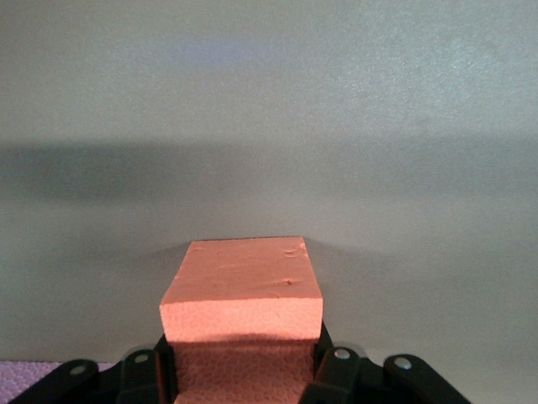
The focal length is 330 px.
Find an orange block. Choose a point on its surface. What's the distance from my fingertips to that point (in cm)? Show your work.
Where the fingertips would meet: pixel (249, 321), depth ≈ 16.4 cm
Orange block: pixel (241, 305), depth ≈ 11.8 cm
Ahead = object depth − fingertip depth = 11.8 − 16.4 = -4.6 cm
Right of the fingertips ≈ 0.0 cm
Down from the fingertips ≈ -2.3 cm
Total distance = √(ahead² + right² + down²) = √((-4.6)² + 0.0² + (-2.3)²) = 5.1 cm
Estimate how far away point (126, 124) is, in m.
0.163
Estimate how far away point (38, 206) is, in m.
0.174
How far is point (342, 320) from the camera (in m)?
0.189
